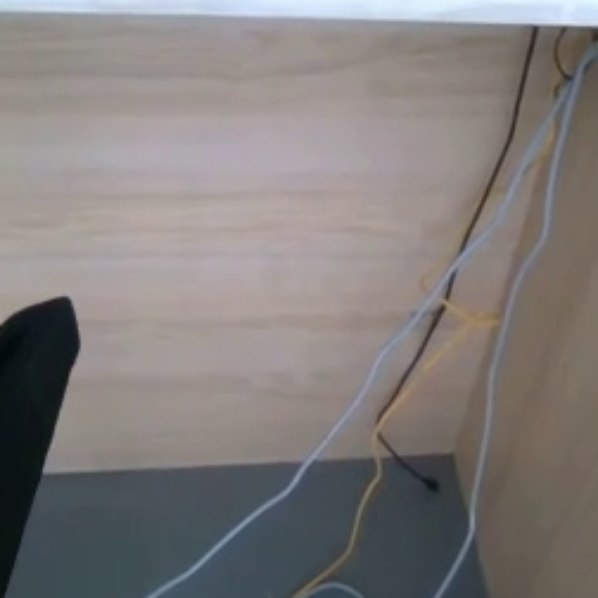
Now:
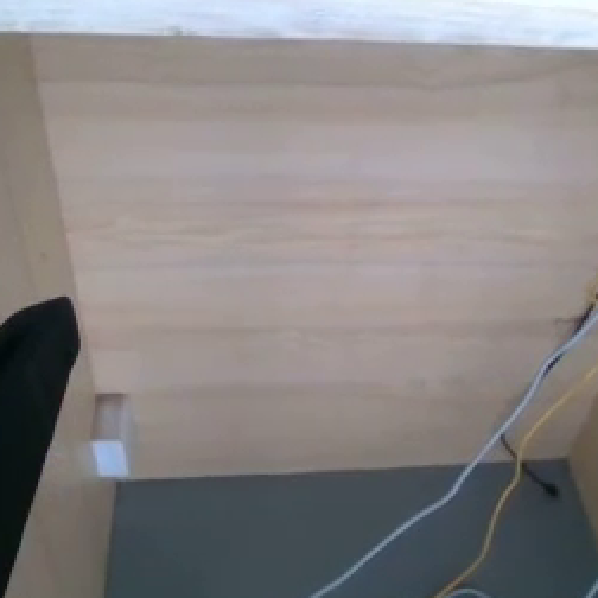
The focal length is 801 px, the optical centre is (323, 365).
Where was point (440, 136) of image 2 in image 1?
[255, 127]
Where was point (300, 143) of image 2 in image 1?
[113, 134]
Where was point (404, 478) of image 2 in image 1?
[285, 472]
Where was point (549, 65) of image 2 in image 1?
[355, 55]
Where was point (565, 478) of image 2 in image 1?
[449, 473]
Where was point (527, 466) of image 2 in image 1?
[405, 461]
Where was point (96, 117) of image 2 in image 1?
out of view
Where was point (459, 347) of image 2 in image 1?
[318, 340]
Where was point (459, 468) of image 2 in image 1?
[341, 463]
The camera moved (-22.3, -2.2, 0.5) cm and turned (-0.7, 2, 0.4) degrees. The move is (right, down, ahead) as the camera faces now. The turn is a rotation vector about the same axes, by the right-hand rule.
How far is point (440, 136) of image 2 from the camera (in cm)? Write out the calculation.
Same point in image 1: (255, 127)
Lens distortion: small
Without the rotation = (255, 127) rotated by (0.7, -2, -0.4) degrees = (225, 116)
Parallax in x = 225 − 440 = -215 px
Pixels from centre = 225 − 323 = -98 px
Depth = (focal length × move right − pixels from centre × move ahead) / parallax = (801 × (-22.3) − (-98) × 0.5) / (-215) = (-17862.3 − (-49)) / (-215) = -17813.3 / (-215) = 82.9 cm
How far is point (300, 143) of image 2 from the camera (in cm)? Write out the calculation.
Same point in image 1: (113, 134)
Lens distortion: small
Without the rotation = (113, 134) rotated by (0.7, -2, -0.4) degrees = (80, 123)
Parallax in x = 80 − 300 = -220 px
Pixels from centre = 80 − 323 = -243 px
Depth = (focal length × move right − pixels from centre × move ahead) / parallax = (801 × (-22.3) − (-243) × 0.5) / (-220) = (-17862.3 − (-121.5)) / (-220) = -17740.8 / (-220) = 80.6 cm
